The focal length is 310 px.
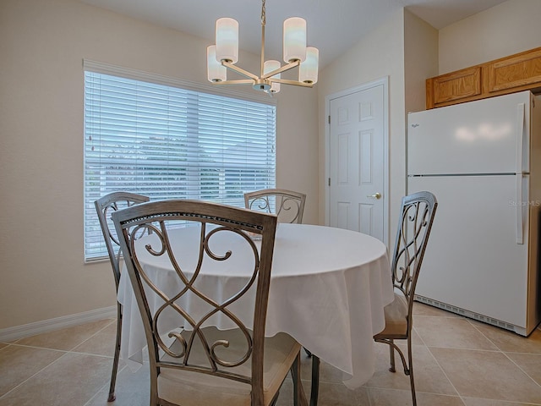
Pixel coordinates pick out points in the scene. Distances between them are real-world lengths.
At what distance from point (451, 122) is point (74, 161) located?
9.83ft

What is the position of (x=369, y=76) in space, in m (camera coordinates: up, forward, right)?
(1.33, 3.25, 1.04)

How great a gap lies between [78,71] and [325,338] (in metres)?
2.56

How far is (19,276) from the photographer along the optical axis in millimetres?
2174

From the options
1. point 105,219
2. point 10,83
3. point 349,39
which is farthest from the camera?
point 349,39

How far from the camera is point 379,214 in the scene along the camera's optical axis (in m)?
3.21

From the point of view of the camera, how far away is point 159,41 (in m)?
2.72

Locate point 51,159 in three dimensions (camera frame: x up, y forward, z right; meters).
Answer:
(0.32, 2.26, -1.60)

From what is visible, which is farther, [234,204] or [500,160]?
[234,204]

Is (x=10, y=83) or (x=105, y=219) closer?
(x=105, y=219)

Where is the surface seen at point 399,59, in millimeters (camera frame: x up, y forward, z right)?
(1364, 2953, 1227)

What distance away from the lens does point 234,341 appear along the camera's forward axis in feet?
3.68

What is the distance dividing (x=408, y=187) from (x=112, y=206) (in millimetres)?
2471

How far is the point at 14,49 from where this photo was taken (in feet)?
6.93

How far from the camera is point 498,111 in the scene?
2.24m

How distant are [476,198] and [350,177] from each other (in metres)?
1.35

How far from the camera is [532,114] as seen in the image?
2.15 metres

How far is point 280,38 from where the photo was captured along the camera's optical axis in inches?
124

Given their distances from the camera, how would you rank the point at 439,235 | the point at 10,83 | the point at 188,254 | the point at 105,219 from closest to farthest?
the point at 188,254
the point at 105,219
the point at 10,83
the point at 439,235

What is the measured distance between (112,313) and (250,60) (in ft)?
9.08

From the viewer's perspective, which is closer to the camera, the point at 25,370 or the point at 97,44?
the point at 25,370

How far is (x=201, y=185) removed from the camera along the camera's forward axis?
3.05m

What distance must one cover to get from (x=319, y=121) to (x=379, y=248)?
277 centimetres
